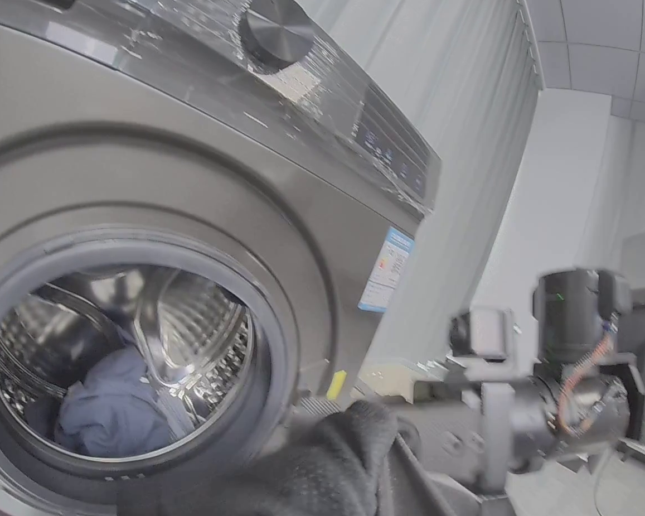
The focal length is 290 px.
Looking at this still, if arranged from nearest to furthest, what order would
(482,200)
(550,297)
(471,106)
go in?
(550,297) → (471,106) → (482,200)

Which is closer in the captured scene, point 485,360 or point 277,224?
point 485,360

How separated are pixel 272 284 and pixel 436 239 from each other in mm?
1392

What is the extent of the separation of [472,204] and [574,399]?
1.78 metres

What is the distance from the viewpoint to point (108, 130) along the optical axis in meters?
0.15

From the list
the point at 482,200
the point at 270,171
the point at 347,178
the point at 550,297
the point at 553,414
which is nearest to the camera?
the point at 553,414

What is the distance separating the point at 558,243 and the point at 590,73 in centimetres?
154.1

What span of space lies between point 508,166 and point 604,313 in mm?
2295

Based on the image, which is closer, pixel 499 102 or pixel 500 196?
pixel 499 102

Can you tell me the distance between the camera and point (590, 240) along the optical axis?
1638 millimetres

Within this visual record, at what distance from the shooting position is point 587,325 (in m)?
0.12

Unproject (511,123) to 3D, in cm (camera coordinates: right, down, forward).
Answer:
(136.6, -103.2, 176.2)

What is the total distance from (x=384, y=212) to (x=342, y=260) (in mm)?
78

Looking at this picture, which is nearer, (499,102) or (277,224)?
(277,224)

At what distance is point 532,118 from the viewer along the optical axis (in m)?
2.07

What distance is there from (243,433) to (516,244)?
2.35 metres

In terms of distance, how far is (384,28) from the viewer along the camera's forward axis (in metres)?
0.86

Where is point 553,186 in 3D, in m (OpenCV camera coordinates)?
(1.828, -0.613, 1.854)

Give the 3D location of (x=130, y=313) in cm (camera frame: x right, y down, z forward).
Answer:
(-32.7, 8.9, 44.3)

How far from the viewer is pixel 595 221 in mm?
1627

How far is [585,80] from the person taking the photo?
64.82 inches

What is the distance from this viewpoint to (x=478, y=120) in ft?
4.70

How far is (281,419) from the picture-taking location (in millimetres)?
336
